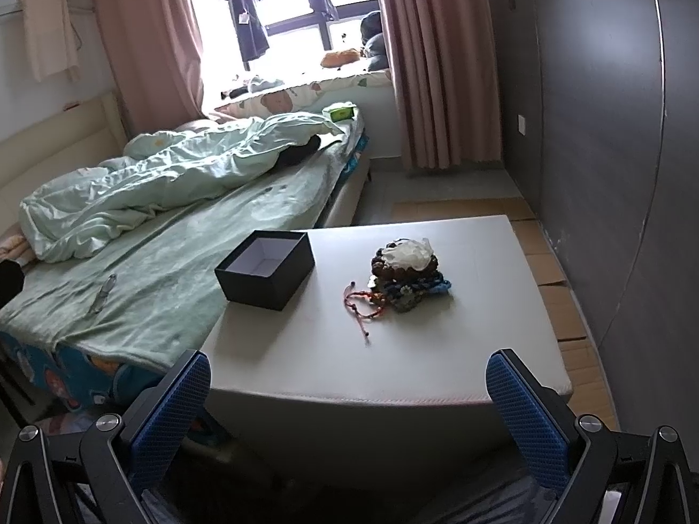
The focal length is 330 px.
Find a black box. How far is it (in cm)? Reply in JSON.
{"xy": [245, 282], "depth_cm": 43.6}
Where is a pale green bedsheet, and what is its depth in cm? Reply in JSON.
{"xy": [164, 301], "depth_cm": 51.4}
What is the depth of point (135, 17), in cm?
148.8
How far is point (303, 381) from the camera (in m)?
0.33
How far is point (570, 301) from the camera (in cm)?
85.8
